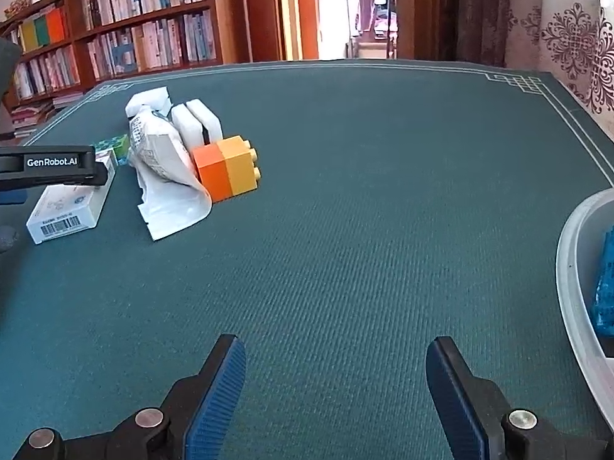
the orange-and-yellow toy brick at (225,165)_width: 42 mm
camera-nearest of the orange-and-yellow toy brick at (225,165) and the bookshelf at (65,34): the orange-and-yellow toy brick
